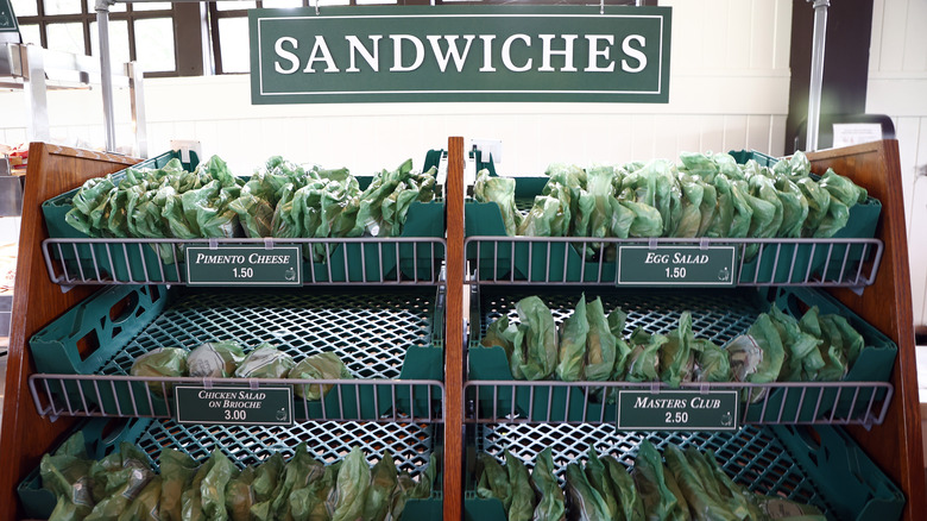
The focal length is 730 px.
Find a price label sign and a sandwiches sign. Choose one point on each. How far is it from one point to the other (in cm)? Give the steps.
Price label sign: at (678, 410), depth ≈ 110.5 cm
Sandwiches sign: at (459, 56), depth ≈ 120.4 cm
Gap across the image ≈ 65.4 cm
Depth gap = 120.4 − 110.5 = 9.9 cm
Distance = √(gap across the image² + depth gap²) = √(65.4² + 9.9²) = 66.1 cm
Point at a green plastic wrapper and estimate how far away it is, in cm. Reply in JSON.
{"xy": [573, 344], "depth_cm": 109.2}
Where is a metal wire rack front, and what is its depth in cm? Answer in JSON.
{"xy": [607, 271], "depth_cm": 110.7}
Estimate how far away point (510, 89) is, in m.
1.222
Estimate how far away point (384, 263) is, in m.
1.104
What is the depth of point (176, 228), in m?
1.088
